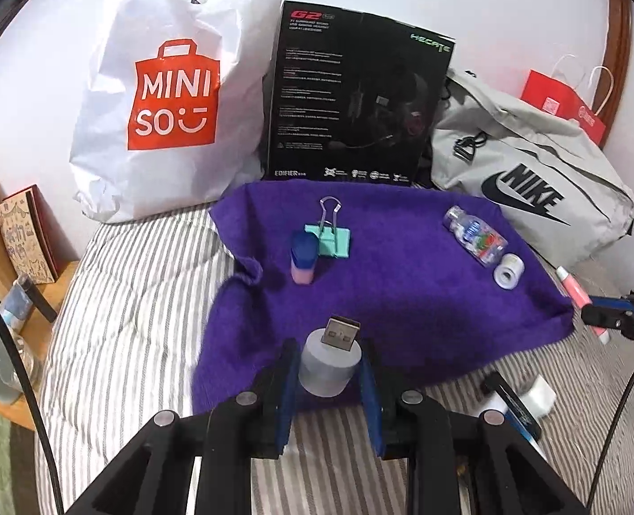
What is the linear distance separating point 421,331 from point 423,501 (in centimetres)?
18.2

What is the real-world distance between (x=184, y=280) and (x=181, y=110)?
0.15m

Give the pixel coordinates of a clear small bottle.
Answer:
(476, 236)

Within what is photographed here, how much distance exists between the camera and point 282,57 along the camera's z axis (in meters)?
0.23

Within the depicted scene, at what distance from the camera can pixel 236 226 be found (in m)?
0.22

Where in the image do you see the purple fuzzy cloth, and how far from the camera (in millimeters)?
(398, 288), 237 millimeters

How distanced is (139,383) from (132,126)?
218 millimetres

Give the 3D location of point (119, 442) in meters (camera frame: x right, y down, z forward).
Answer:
(-0.137, 0.122, 0.117)

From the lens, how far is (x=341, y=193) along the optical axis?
29.4 cm

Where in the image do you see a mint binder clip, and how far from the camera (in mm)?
(332, 234), 253 mm

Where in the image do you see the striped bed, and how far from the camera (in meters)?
(122, 314), 0.191 meters

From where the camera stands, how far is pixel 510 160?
0.29 meters

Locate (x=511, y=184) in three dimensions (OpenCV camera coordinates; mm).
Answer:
(264, -105, 297)

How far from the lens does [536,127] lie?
0.881 ft

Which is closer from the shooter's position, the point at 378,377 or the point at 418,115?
the point at 378,377

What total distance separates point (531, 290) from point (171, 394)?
1.219ft

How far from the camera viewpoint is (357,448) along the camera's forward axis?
0.14 metres

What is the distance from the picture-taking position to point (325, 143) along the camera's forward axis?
31.9cm

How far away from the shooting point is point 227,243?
0.676 ft

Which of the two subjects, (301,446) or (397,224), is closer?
(301,446)

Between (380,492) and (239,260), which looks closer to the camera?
(380,492)
